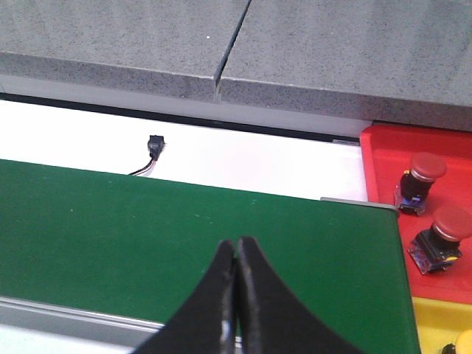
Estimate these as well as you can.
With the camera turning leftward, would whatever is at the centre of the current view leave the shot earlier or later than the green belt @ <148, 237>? earlier
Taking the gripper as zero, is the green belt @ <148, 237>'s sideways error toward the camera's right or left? left
